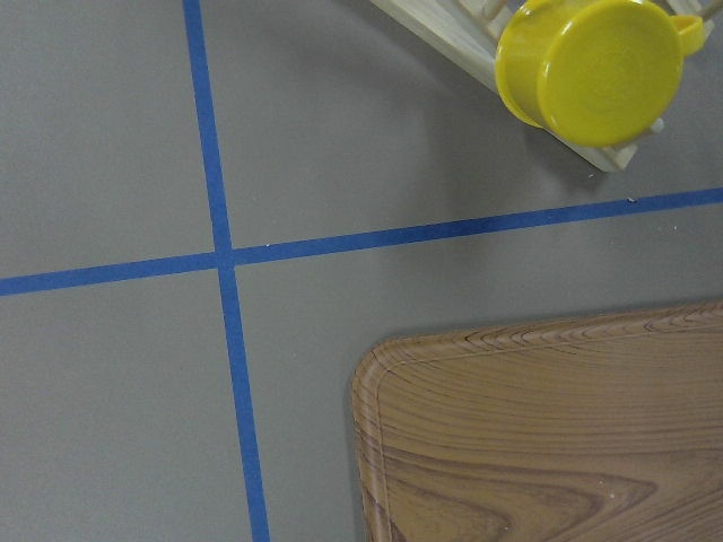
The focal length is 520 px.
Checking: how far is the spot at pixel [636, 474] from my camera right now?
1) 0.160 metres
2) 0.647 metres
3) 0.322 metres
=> 3) 0.322 metres
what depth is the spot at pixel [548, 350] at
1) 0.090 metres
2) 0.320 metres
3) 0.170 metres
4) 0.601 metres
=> 2) 0.320 metres
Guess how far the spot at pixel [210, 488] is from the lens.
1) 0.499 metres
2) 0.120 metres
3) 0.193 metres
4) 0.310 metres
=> 4) 0.310 metres
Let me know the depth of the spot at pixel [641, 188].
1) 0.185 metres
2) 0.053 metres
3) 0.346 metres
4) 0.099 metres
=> 3) 0.346 metres
